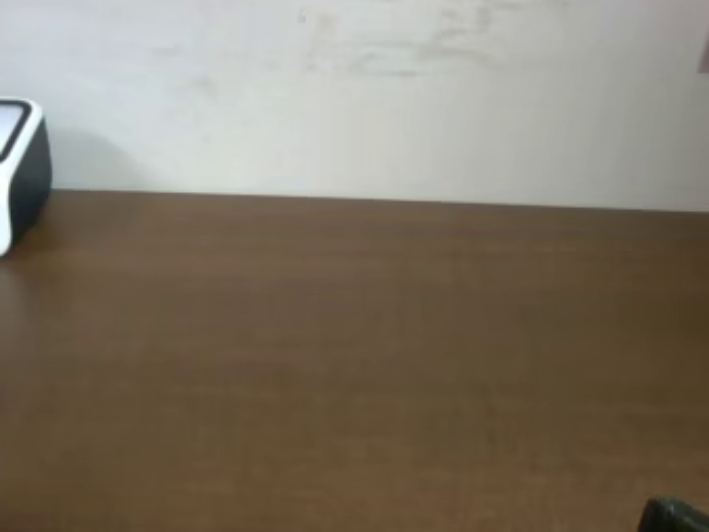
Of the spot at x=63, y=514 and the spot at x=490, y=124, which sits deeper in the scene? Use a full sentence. Of the spot at x=63, y=514 and the spot at x=490, y=124, the one farther from the camera is the spot at x=490, y=124.
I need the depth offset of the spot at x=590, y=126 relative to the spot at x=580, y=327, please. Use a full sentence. Seen from the camera, the spot at x=590, y=126 lies further off than the spot at x=580, y=327 by about 15.2 centimeters.
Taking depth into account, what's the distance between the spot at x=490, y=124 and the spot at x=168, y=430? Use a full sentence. The direct distance between the spot at x=490, y=124 and the spot at x=168, y=430 works out to 40.1 centimeters.
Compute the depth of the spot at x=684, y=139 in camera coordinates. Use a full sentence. The distance between the lens and the spot at x=684, y=139 is 62.9 centimeters.
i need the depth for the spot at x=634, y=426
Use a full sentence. Along the camera's viewing axis, the spot at x=634, y=426 is 38.0 centimeters out.
